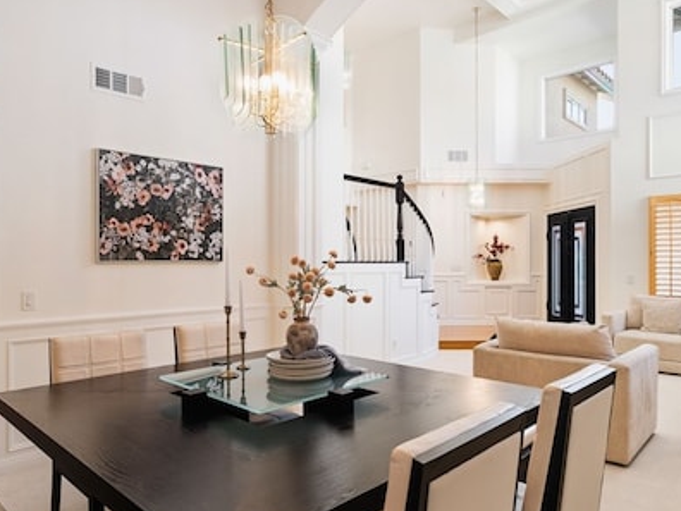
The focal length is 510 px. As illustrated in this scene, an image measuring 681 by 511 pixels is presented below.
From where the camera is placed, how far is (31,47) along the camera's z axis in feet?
10.4

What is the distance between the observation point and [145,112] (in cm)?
371

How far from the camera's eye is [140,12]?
372 centimetres

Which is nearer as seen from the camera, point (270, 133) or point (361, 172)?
point (270, 133)

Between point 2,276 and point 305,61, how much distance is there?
2247mm

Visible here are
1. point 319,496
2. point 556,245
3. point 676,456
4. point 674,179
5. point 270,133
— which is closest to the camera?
point 319,496

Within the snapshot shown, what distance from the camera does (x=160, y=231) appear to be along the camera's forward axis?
12.3 ft

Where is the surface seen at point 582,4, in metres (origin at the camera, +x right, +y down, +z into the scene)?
(3.58, -3.75, 7.98)

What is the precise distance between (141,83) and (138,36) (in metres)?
0.34

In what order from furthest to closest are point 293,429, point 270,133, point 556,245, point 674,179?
1. point 556,245
2. point 674,179
3. point 270,133
4. point 293,429

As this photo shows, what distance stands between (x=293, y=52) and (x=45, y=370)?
2.53 metres

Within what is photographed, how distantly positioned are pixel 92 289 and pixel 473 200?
6.40 metres

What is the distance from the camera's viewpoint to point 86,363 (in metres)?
2.53

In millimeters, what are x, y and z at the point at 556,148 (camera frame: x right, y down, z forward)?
(3718, -1848, 9219)

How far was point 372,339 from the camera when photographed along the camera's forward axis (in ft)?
18.7

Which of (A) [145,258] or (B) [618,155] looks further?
(B) [618,155]

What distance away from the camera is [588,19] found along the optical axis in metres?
8.45

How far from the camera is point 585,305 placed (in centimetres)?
828

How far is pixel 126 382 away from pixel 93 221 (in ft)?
5.10

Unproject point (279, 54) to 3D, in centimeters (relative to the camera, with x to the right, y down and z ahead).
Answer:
(-34, -108, 275)

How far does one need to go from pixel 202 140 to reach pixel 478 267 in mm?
6533

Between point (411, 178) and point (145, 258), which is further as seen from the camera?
point (411, 178)

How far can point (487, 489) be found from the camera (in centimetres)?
119
